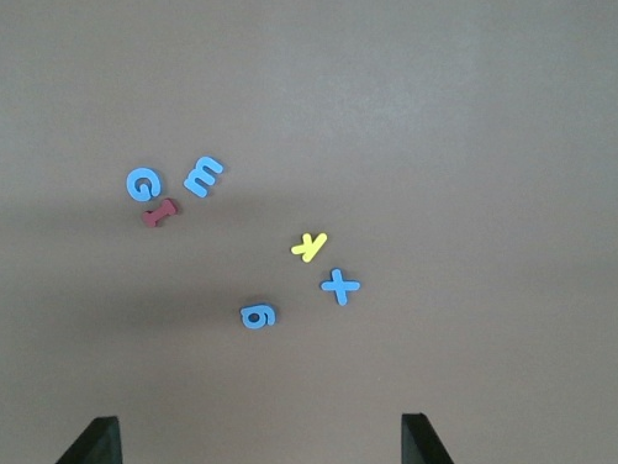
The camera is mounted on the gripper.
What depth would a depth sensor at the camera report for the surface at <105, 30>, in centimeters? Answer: ~42.9 cm
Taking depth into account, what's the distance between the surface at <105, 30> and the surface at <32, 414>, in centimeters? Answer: ~39.8 cm
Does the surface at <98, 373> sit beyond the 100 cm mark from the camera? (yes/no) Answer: No
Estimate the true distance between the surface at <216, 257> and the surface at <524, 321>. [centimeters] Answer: ~32.4 cm
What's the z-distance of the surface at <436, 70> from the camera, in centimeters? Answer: ~44.9 cm
